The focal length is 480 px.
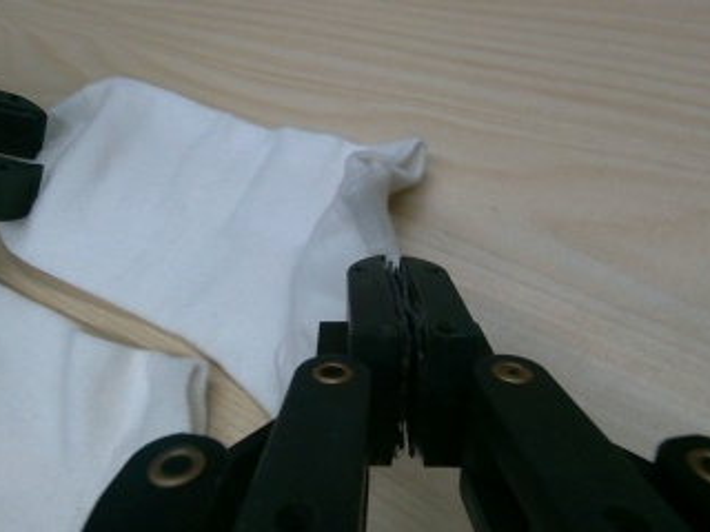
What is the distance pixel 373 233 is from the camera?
0.123 meters

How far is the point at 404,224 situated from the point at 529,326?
0.047 meters

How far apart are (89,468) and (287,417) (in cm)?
10.1

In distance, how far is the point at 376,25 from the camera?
7.68 inches

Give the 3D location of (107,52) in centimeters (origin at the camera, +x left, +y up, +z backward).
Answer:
(11.6, 10.0, -22.3)

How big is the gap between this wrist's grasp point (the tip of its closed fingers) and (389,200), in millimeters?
49

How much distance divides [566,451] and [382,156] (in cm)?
10.0

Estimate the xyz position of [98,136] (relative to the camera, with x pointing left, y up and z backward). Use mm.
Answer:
(98, 50, -183)

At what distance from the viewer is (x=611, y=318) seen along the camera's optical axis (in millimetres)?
124

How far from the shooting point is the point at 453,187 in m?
0.152

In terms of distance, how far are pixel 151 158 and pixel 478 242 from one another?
12.2 cm

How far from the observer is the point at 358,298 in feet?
0.272

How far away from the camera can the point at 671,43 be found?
0.533 feet

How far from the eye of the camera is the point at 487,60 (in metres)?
0.175

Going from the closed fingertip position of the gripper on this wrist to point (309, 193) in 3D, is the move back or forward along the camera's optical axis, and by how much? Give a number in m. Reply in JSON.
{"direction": "forward", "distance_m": 0.042}

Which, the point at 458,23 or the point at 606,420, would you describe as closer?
the point at 606,420

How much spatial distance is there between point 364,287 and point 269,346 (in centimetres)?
5.1

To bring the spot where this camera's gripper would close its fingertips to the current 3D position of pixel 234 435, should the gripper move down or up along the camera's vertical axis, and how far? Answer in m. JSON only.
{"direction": "down", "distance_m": 0.036}

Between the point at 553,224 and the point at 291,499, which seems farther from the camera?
the point at 553,224

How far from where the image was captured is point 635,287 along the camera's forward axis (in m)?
0.127

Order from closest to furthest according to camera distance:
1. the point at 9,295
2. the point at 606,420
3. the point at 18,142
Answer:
the point at 606,420 < the point at 9,295 < the point at 18,142

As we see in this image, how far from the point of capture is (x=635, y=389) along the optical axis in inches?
4.55

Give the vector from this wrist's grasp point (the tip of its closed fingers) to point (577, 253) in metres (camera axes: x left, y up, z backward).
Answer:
(-0.054, 0.010, -0.021)

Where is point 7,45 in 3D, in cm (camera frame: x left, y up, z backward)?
(17.7, 11.3, -24.2)

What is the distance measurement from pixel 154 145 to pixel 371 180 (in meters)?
0.103

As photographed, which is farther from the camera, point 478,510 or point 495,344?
point 495,344

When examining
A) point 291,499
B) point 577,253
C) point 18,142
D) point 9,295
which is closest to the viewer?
point 291,499
